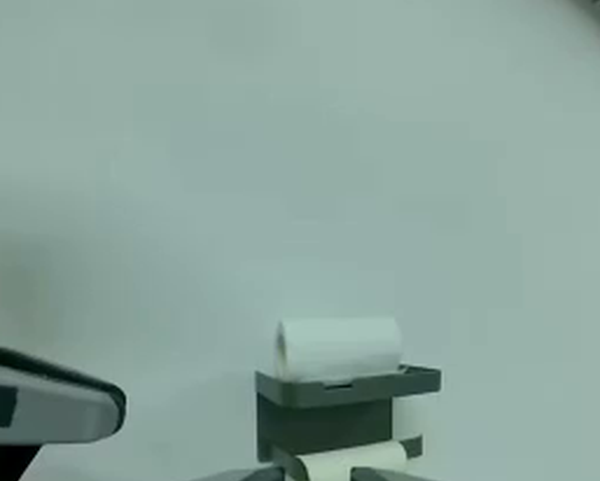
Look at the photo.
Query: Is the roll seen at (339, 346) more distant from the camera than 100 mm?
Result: Yes
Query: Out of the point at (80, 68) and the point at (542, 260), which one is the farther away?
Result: The point at (542, 260)
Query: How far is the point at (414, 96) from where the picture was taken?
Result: 489 mm
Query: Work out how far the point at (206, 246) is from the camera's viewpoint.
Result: 344 mm
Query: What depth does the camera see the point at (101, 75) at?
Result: 352 mm
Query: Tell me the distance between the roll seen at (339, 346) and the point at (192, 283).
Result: 152 mm
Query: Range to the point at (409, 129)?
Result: 469 mm
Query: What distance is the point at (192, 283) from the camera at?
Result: 330 mm
